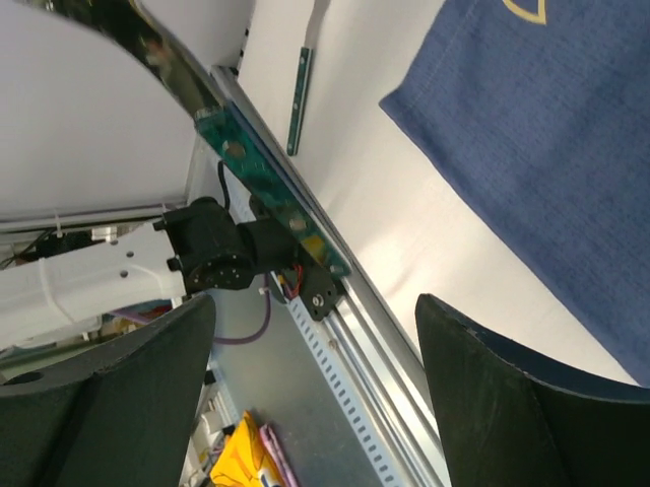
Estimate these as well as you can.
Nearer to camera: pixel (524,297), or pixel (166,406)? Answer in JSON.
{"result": "pixel (166,406)"}

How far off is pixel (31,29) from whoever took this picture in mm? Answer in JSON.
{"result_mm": 450}

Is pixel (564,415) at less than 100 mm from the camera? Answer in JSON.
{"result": true}

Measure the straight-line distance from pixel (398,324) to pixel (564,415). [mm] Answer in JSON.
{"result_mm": 316}

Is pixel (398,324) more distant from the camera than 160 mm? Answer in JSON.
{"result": true}

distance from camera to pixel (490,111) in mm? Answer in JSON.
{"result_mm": 260}

